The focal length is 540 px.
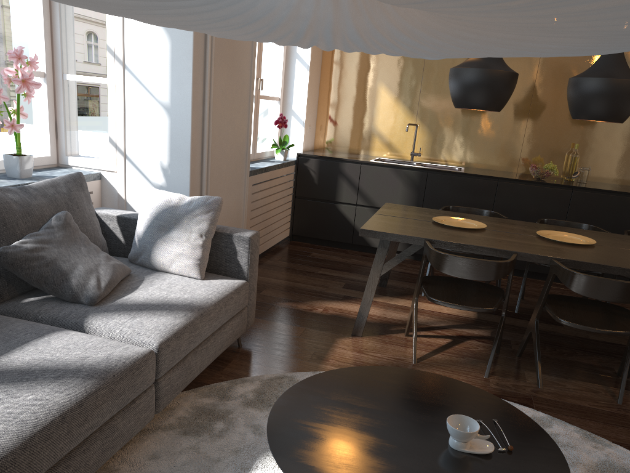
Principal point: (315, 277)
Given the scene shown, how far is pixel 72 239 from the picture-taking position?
2552mm

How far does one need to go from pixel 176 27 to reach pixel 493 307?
2.46m

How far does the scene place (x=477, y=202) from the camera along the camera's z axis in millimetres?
4986

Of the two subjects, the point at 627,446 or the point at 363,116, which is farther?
the point at 363,116

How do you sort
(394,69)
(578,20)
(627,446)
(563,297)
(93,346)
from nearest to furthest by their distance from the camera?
1. (578,20)
2. (93,346)
3. (627,446)
4. (563,297)
5. (394,69)

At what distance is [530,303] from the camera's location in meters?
4.34

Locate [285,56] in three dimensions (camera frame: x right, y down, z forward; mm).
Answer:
(-289, -2141, 5274)

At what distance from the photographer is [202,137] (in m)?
3.41

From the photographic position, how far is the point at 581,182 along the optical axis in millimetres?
5079

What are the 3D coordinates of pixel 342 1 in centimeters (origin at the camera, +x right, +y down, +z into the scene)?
(4, -40, 78)

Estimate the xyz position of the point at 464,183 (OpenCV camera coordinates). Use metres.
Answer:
(1.37, -0.86, 4.97)

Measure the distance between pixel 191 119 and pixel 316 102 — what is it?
2.79 metres

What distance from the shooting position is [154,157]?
3.37 meters

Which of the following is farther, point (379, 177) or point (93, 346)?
point (379, 177)

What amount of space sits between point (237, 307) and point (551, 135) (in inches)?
156

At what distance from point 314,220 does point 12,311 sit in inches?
137

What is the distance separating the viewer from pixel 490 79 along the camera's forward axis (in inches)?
125

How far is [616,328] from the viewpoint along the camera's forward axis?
2.83m

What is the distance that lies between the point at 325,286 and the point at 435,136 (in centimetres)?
232

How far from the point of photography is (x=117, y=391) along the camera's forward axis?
1861mm

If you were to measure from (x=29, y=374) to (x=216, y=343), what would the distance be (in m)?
0.99

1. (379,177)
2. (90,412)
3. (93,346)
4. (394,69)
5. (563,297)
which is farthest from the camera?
(394,69)

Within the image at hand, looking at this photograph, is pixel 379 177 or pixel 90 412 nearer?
pixel 90 412
